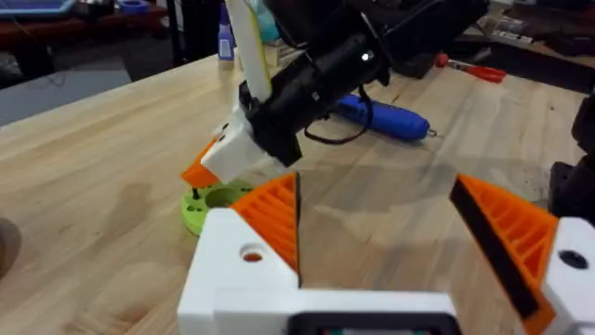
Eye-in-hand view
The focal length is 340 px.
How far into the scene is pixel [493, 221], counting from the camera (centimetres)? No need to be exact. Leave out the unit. 13
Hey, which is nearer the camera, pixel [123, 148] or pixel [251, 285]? pixel [251, 285]
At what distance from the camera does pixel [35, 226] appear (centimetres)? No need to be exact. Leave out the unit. 36
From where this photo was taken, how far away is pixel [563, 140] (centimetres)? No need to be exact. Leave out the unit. 60
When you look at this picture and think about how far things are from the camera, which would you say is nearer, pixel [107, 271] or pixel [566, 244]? pixel [566, 244]
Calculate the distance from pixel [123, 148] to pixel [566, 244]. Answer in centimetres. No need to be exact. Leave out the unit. 50
